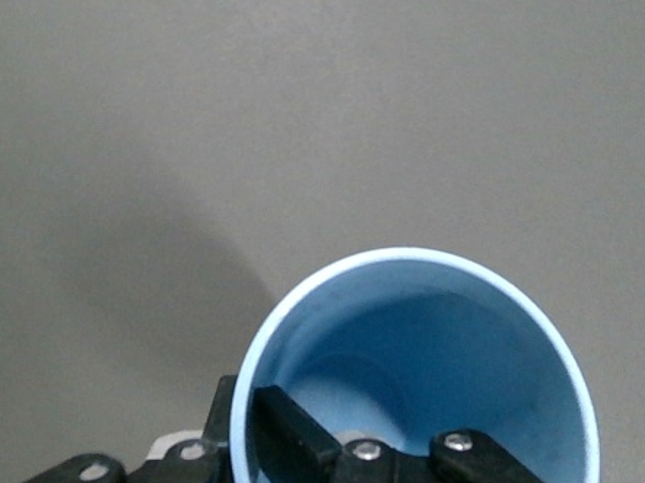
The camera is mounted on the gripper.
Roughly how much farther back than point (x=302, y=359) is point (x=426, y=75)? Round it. 10 centimetres
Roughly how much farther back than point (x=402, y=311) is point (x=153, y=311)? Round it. 9 centimetres
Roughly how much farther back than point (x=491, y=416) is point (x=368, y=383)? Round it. 5 centimetres
